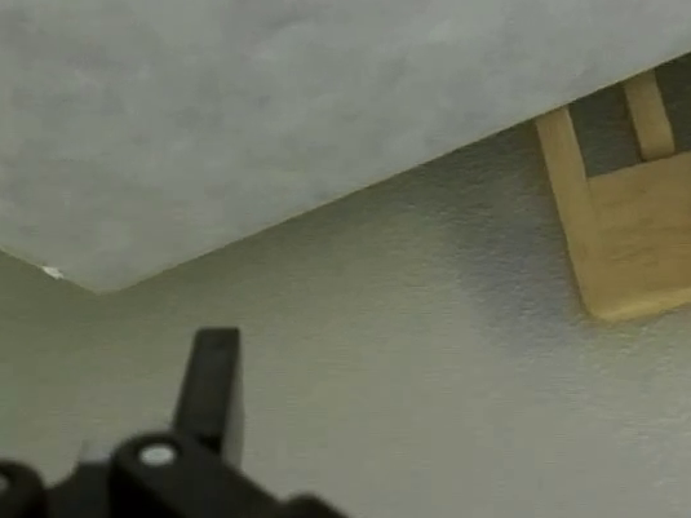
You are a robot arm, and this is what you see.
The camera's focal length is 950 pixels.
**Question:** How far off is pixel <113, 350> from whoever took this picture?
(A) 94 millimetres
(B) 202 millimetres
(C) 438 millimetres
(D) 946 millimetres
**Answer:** D

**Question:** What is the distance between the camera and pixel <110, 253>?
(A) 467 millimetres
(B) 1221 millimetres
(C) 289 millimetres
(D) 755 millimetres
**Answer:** D

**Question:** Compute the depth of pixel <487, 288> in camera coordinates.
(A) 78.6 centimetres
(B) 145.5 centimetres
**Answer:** A

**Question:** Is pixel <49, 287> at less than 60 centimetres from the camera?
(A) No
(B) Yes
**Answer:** A

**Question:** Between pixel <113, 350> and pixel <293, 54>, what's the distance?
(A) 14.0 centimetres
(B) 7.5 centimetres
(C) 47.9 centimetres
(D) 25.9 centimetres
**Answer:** C

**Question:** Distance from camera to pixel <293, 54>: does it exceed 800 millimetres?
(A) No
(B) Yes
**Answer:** A

